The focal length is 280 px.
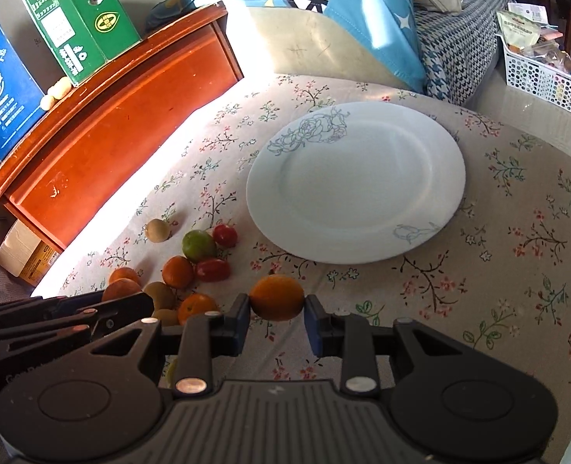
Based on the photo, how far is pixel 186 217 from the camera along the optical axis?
303mm

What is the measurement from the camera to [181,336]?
86mm

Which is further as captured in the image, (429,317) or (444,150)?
(444,150)

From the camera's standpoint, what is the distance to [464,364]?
58 mm

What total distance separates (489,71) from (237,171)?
90.5 cm

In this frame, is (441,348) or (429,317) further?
(429,317)

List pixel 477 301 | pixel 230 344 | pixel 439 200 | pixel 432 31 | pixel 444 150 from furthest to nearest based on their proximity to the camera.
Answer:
1. pixel 432 31
2. pixel 444 150
3. pixel 439 200
4. pixel 477 301
5. pixel 230 344

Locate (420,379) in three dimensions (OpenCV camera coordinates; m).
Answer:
(0.031, 0.034, 0.055)

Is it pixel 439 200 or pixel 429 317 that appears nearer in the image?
pixel 429 317

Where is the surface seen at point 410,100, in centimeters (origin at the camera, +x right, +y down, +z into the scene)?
(14.8, -15.3, 29.0)

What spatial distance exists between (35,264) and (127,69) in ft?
1.427

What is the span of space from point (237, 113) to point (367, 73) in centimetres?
19.5

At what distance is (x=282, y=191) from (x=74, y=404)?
0.800 ft

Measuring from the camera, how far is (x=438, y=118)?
0.265 meters

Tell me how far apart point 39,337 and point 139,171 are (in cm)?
37.0

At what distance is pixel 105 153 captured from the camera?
1.188 feet

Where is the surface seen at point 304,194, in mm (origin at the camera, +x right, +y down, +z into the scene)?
(17, -34, 261)

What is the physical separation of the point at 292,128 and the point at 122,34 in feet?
0.913

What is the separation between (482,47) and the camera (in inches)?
20.33

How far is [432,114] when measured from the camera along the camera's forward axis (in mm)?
269

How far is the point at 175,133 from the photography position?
1.406ft

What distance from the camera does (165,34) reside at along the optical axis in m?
0.326

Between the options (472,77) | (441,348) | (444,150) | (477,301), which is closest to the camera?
(441,348)
